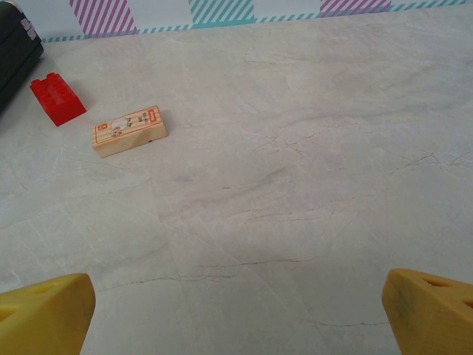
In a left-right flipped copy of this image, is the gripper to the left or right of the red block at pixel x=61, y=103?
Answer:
left
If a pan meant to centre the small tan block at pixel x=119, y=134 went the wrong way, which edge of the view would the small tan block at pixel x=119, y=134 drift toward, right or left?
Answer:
left
